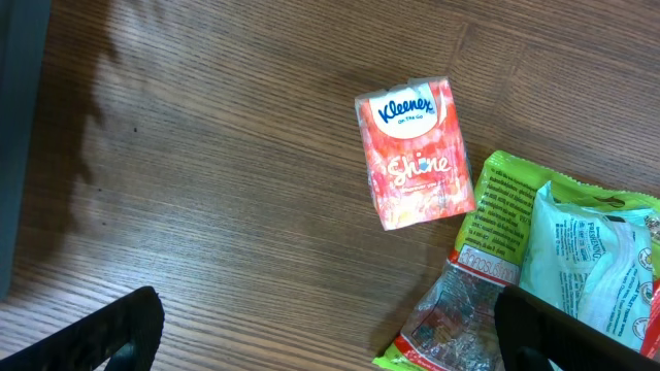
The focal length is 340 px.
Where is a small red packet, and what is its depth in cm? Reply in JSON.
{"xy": [420, 183], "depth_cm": 18.0}
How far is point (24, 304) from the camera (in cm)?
22.7
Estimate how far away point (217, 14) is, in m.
0.19
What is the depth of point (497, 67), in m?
0.20
